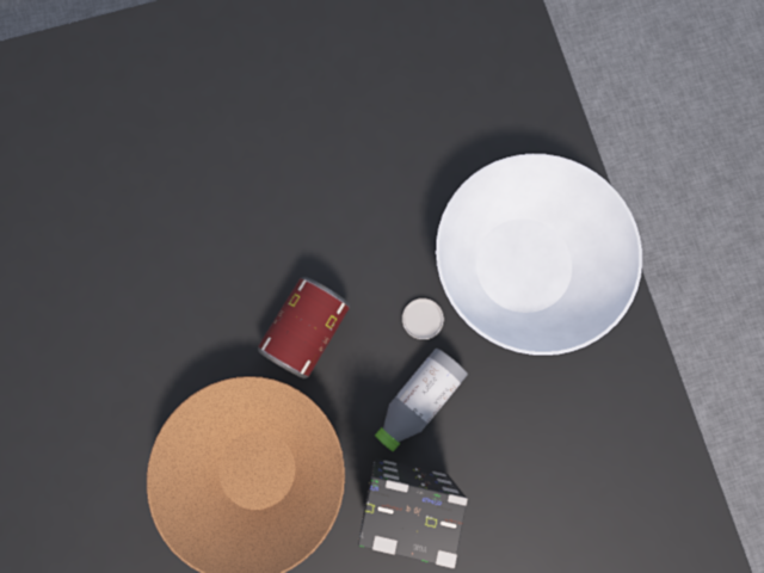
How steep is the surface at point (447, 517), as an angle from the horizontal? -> Roughly 0°
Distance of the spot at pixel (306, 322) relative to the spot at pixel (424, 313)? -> Roughly 16.6cm
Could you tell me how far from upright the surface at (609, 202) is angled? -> Roughly 25°
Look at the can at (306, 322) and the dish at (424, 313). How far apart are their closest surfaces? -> Roughly 7.3cm
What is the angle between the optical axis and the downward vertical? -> Roughly 10°
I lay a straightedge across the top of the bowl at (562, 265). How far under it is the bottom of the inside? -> Roughly 8.1cm
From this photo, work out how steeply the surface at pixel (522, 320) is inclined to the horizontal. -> Roughly 47°
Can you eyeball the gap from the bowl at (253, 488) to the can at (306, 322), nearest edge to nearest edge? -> Roughly 1.7cm
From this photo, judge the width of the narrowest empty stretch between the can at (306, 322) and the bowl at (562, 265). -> Roughly 12.3cm
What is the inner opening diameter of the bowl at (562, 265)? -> Roughly 24.4cm
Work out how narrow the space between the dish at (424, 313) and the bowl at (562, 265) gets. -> Roughly 4.3cm
